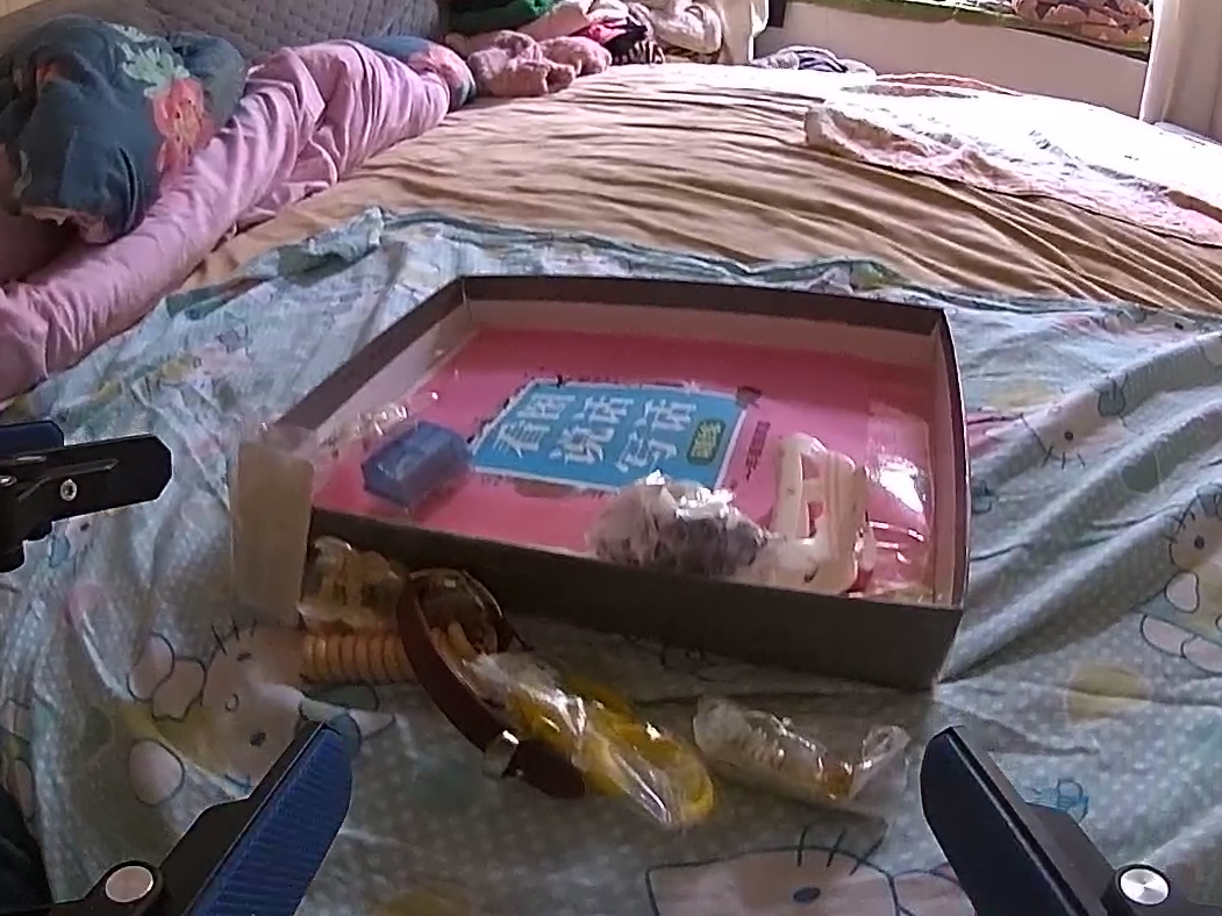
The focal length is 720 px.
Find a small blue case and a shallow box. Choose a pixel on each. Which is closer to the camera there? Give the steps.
Small blue case: pixel (411, 465), depth ~ 29.4 cm
Shallow box: pixel (736, 628), depth ~ 22.7 cm
Depths: 22.7 < 29.4
Closer to the camera: shallow box
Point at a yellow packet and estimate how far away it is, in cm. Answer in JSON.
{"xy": [631, 750], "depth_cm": 17.8}
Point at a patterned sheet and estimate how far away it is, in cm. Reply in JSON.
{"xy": [1166, 517], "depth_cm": 24.0}
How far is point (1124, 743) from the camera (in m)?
0.19
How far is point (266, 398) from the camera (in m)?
0.42
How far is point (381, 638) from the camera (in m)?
0.24
